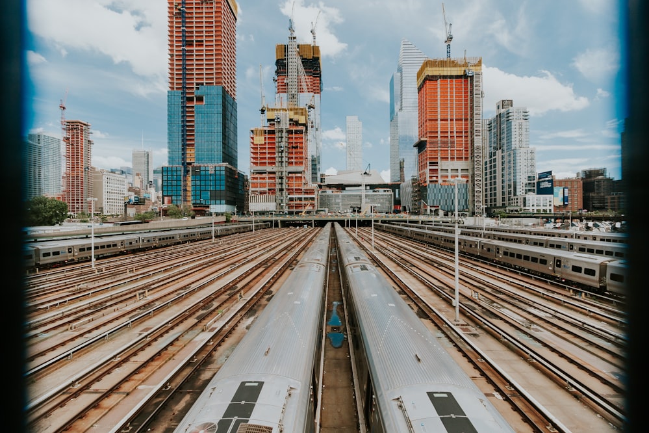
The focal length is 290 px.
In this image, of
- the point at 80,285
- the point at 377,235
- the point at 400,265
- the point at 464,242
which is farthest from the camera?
the point at 377,235

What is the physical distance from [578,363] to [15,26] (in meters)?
15.8

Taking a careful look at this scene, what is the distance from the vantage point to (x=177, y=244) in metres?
49.1

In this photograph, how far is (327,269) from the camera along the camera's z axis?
2840 centimetres

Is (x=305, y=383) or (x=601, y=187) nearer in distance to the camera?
(x=601, y=187)

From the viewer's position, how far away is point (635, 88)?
2.05m

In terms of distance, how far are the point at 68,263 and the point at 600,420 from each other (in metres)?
40.7

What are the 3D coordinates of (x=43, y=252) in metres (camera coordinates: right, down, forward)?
(-24.64, 3.13, 25.57)

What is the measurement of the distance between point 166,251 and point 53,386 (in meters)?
33.2

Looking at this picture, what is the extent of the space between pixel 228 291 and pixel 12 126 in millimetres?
19784

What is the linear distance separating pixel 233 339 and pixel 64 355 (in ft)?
19.9

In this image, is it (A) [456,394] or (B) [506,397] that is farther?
(B) [506,397]

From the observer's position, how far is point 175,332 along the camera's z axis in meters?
13.6

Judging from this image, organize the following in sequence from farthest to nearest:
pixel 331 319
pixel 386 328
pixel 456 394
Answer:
pixel 331 319 → pixel 386 328 → pixel 456 394

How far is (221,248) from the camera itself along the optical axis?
4268 cm

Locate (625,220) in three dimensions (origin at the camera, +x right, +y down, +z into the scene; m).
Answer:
(2.19, 0.03, 2.12)

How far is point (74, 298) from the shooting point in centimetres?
1786

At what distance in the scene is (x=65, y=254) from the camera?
27.9m

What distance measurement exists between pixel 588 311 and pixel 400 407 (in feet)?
53.9

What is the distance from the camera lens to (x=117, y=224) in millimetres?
71000

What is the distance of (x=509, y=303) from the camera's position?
57.1 ft

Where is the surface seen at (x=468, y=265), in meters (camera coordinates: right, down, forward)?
(14.86, 5.02, 30.01)

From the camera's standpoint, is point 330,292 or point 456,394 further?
point 330,292
